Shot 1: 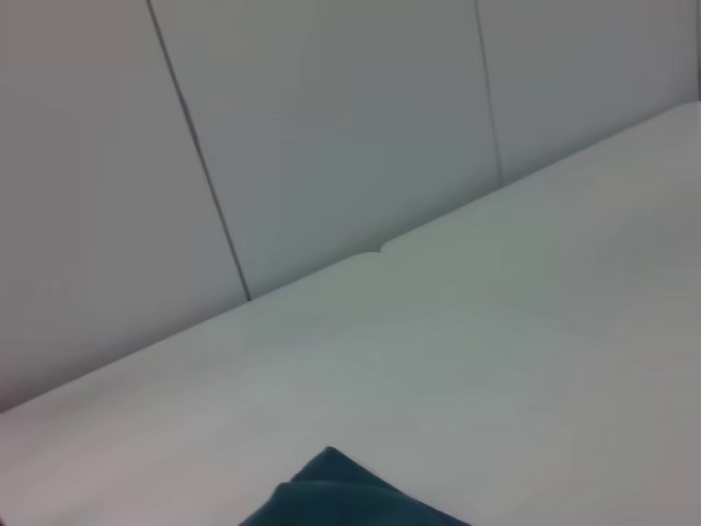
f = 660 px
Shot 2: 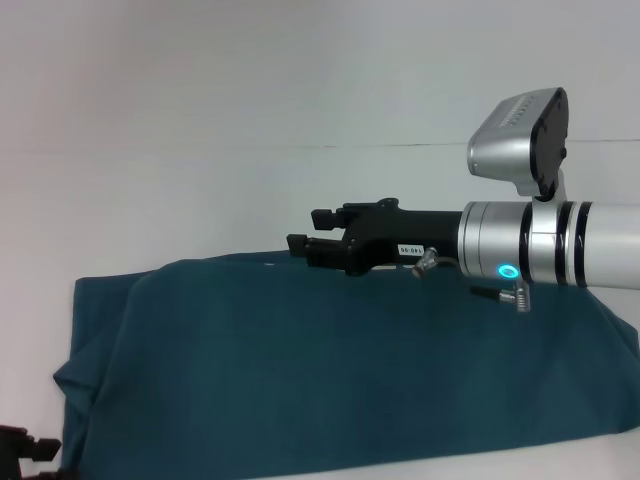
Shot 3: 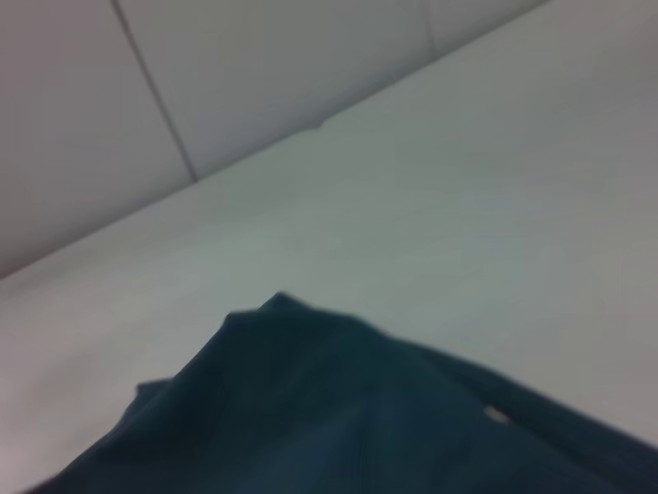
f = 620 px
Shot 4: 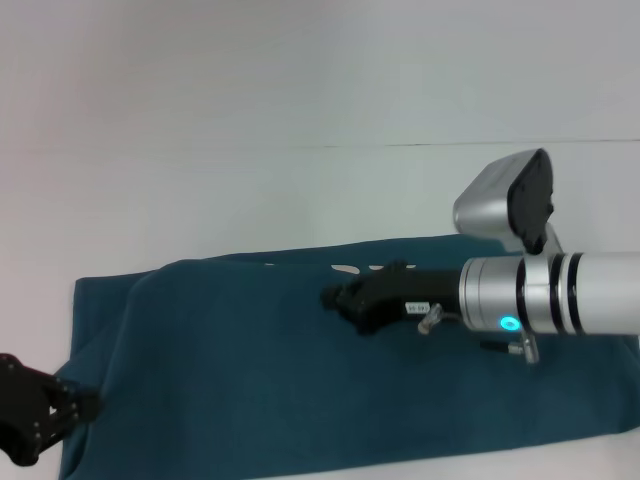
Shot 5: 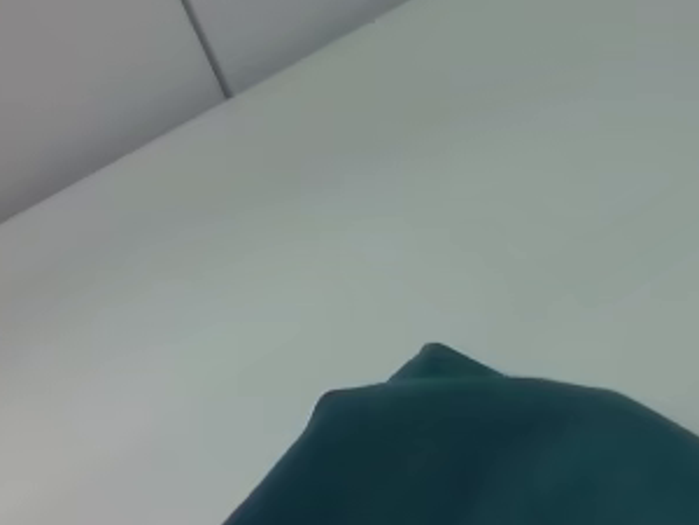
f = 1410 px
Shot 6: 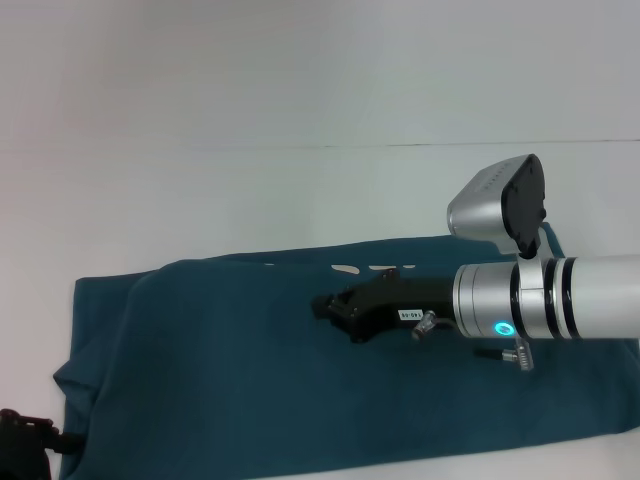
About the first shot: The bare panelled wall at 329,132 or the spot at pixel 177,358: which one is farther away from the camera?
the bare panelled wall at 329,132
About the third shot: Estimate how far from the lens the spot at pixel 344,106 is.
81.2 centimeters
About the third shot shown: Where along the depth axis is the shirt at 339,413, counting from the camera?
31.7 centimeters
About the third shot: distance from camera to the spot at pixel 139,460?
33.6 centimeters
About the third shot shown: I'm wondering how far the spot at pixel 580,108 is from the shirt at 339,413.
41.0 centimeters
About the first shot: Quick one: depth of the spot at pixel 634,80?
96.9 centimeters
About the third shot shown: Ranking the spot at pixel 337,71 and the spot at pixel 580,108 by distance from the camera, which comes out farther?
the spot at pixel 337,71
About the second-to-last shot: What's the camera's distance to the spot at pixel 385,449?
35.5 centimeters
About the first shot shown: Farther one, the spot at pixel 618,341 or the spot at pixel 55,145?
the spot at pixel 55,145
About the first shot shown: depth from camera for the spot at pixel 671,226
64.7 centimeters
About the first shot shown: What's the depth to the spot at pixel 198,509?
43.7 centimeters
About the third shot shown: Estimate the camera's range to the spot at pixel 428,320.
38.0 centimeters
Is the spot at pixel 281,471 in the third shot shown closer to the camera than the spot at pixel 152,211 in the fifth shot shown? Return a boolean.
true
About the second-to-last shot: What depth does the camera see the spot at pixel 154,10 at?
70.6 centimeters
